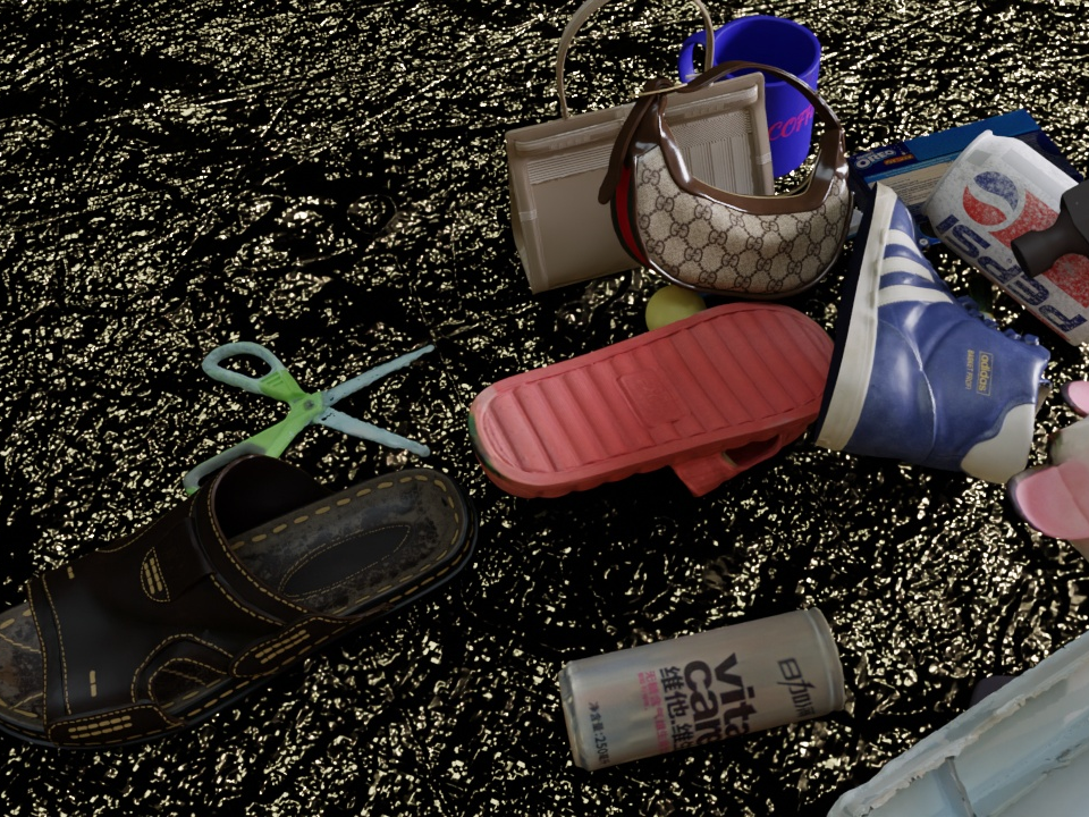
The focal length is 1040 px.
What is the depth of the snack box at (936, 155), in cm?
74.6
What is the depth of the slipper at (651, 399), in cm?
61.2
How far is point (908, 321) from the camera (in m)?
0.571
